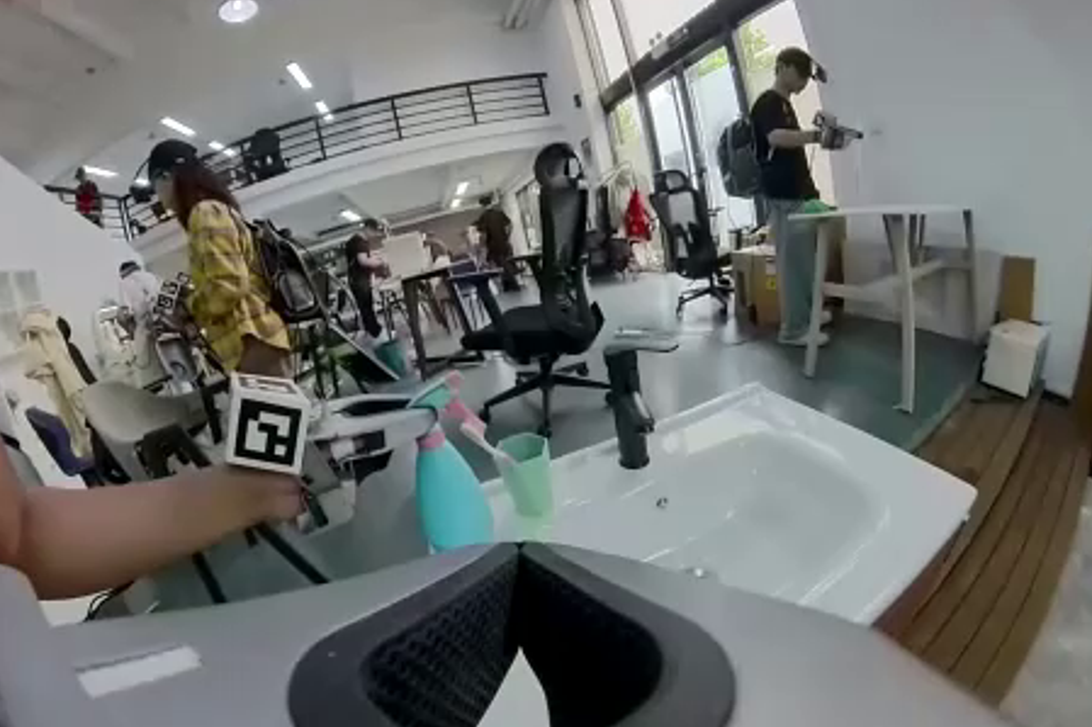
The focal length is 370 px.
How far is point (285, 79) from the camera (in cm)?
541.5
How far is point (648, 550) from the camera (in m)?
0.39
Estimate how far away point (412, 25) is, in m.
4.78
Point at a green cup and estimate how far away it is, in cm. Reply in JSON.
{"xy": [526, 477], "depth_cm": 44.6}
